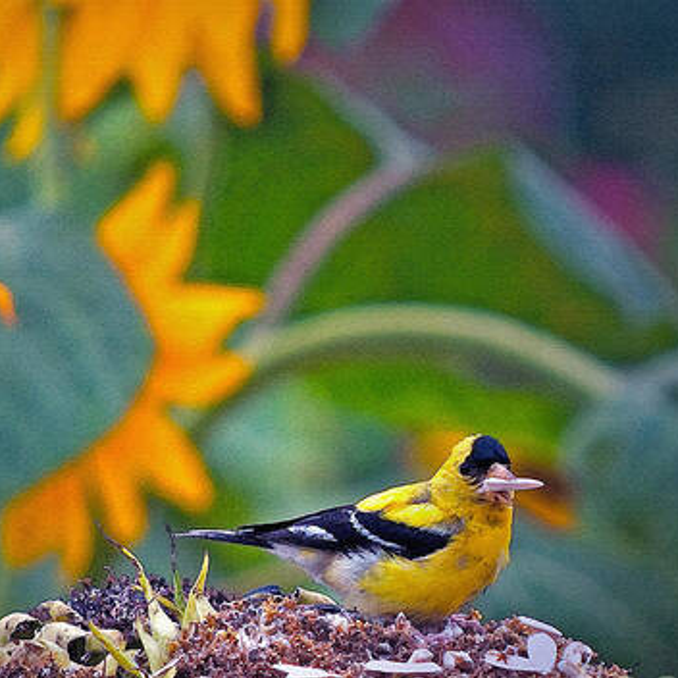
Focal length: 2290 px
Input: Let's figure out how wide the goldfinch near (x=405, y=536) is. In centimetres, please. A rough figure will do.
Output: ~4 centimetres
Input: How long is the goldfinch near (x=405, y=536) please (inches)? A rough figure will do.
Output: ~4 inches
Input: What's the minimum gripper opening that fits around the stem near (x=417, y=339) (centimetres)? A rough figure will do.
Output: ~2 centimetres
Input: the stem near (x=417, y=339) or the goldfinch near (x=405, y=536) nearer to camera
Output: the goldfinch
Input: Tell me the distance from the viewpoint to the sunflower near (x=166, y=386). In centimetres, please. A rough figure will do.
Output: ~103 centimetres
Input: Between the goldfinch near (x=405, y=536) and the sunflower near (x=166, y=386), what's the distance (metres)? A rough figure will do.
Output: ~0.32 metres
